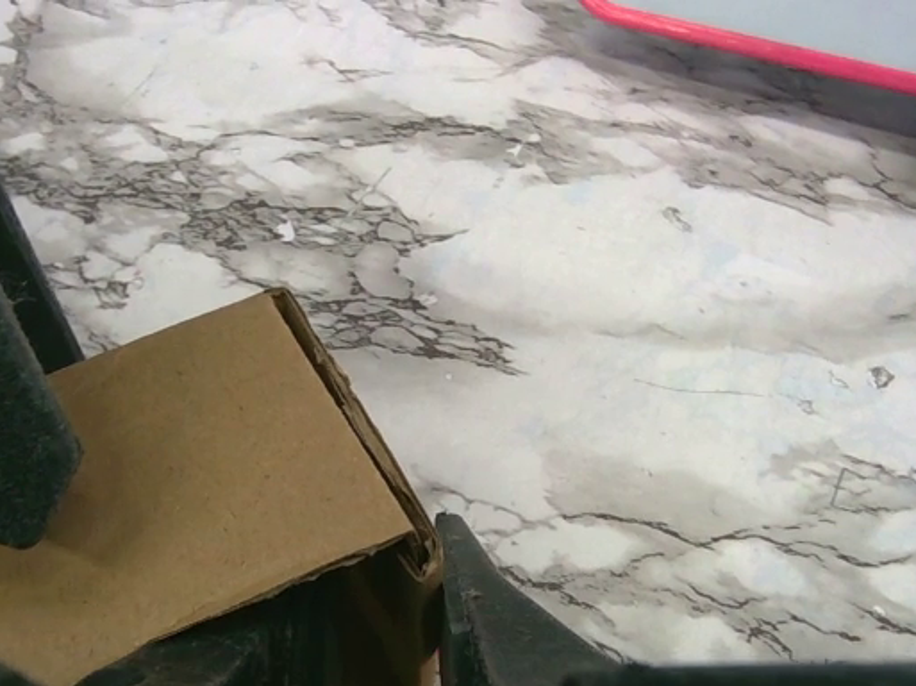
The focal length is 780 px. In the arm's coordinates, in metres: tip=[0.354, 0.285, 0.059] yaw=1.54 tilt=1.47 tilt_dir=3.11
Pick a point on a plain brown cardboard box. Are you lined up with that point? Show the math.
Plain brown cardboard box: at (240, 492)
Where the gripper would land if it went straight down: (388, 531)
Error right in the picture ≈ -0.015 m
Error up in the picture ≈ -0.018 m (measured in the arm's xy plane; from this camera angle, the point appears above the landing spot)
Picture right, in the arm's axes = (cos(yaw), sin(yaw)) = (cos(1.54), sin(1.54)) = (0.031, 1.000)
Picture up, in the arm's axes = (-sin(yaw), cos(yaw)) = (-1.000, 0.031)
Move = error right × picture right + error up × picture up = -0.015 × (0.031, 1.000) + (-0.018) × (-1.000, 0.031) = (0.018, -0.016) m
Goal = tip + move = (0.354, 0.285) + (0.018, -0.016) = (0.372, 0.269) m
Distance to move = √(0.018² + (-0.016)²) = 0.024 m
Lined up (within 0.02 m)? 0.024 ≥ 0.02, so no
